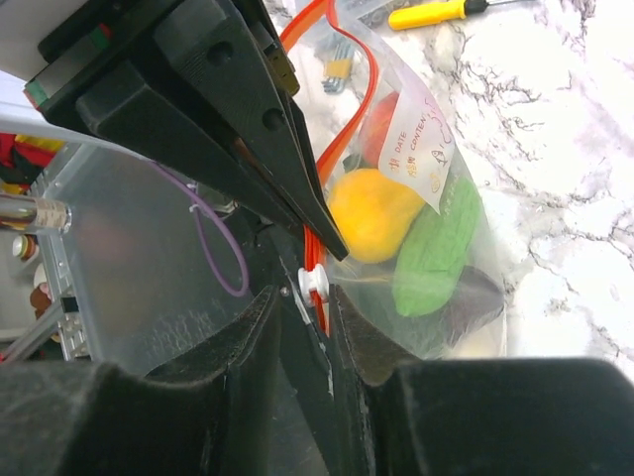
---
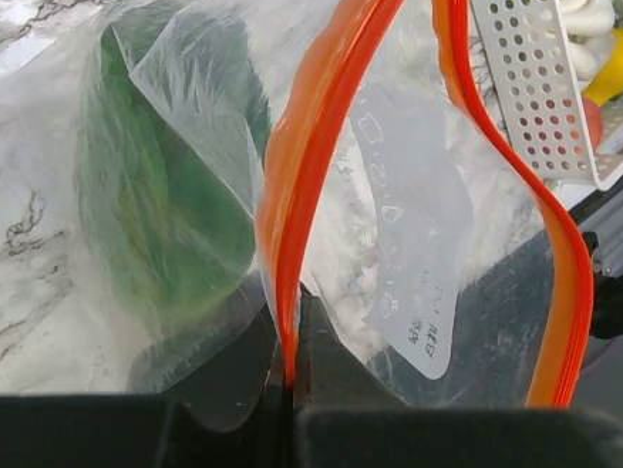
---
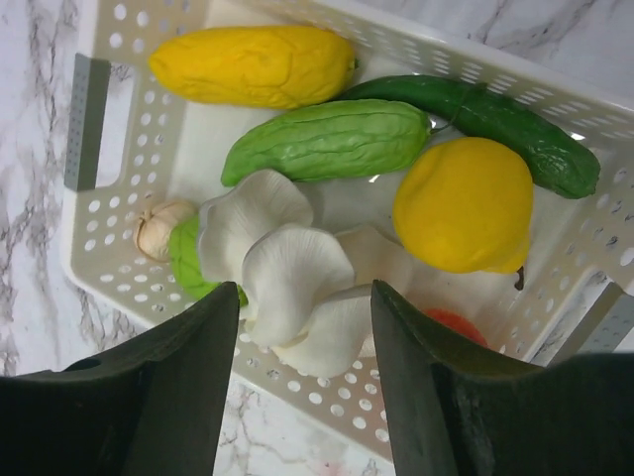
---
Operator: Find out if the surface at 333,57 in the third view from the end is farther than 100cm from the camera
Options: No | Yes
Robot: No
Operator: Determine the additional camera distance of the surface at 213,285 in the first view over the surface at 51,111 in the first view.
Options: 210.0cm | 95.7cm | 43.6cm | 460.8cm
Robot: 43.6cm
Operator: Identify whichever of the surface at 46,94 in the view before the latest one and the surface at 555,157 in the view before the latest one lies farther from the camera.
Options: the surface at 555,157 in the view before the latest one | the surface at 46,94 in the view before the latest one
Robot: the surface at 555,157 in the view before the latest one
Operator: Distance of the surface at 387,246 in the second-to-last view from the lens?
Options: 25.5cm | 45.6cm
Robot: 45.6cm
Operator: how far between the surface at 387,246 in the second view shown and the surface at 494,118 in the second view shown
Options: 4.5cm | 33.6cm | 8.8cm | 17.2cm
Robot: 17.2cm
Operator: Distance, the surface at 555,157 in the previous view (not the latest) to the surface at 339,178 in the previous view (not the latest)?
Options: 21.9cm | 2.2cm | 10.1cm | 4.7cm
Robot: 21.9cm
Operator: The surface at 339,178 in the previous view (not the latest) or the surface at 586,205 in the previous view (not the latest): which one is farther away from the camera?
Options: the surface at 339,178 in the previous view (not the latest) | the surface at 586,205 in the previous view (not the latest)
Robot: the surface at 586,205 in the previous view (not the latest)
